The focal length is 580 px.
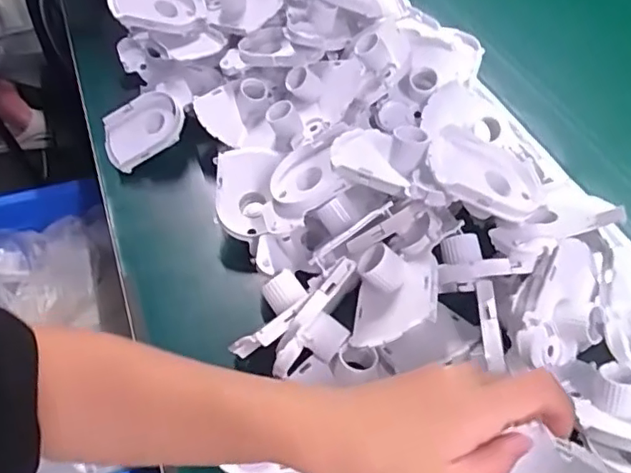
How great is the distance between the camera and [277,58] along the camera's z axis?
1.804ft

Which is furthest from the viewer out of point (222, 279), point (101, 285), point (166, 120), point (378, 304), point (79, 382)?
point (101, 285)

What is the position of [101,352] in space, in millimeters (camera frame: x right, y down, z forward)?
(-123, 67, 331)

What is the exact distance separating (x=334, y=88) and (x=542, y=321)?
0.29 m

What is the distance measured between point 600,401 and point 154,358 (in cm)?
28.5

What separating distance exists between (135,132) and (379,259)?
0.996ft

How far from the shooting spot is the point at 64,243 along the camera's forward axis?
732 millimetres

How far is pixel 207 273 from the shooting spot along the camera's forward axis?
48.6cm

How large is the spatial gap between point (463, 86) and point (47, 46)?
705mm

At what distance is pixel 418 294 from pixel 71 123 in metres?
1.19

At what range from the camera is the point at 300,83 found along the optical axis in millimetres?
532

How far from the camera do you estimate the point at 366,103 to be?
1.745 ft

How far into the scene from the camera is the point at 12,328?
327 mm

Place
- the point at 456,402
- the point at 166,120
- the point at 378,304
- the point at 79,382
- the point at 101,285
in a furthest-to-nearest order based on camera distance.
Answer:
1. the point at 101,285
2. the point at 166,120
3. the point at 378,304
4. the point at 79,382
5. the point at 456,402

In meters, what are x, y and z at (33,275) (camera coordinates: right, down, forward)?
(-0.350, 0.048, 0.715)

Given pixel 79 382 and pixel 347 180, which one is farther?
pixel 347 180

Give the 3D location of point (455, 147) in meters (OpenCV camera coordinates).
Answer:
(0.099, -0.063, 0.407)

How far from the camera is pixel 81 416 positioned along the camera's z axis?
31.8cm

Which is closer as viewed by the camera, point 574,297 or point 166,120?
point 574,297

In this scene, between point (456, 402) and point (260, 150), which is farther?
point (260, 150)

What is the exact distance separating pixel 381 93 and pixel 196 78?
0.699 ft

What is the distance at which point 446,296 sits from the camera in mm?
442

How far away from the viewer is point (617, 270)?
42.4 centimetres
